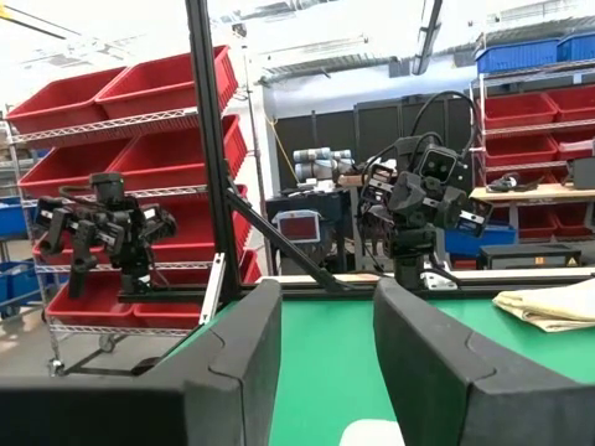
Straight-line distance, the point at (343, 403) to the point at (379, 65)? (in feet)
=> 18.4 ft
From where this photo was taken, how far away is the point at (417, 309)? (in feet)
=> 0.3 ft
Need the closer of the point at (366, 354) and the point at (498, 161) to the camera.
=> the point at (366, 354)
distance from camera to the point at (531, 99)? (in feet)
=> 12.0 ft
